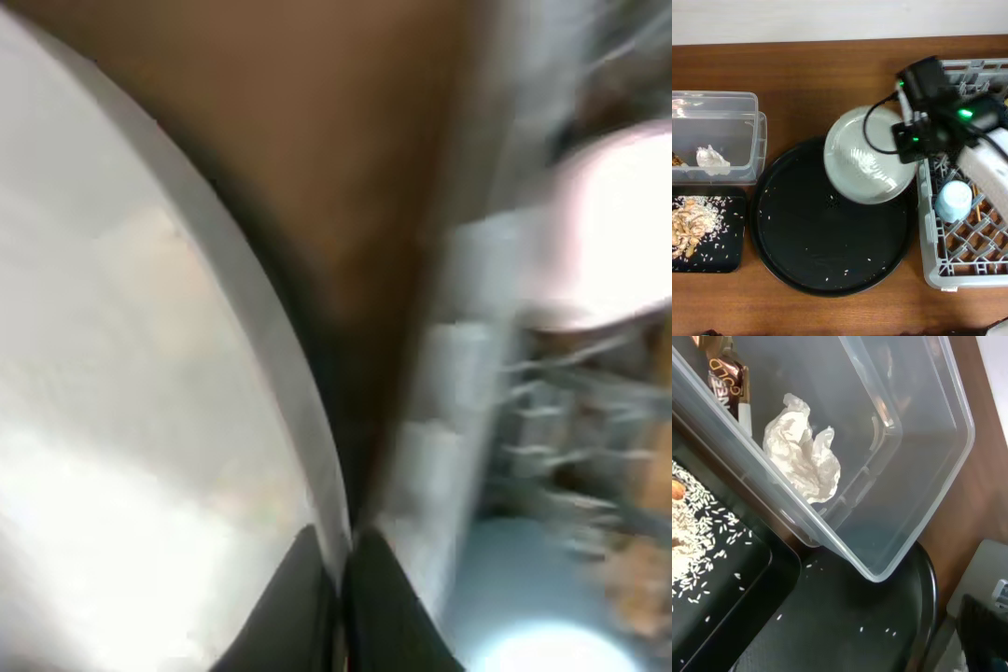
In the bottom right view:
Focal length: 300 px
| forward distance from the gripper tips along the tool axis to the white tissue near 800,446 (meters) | 0.18 |
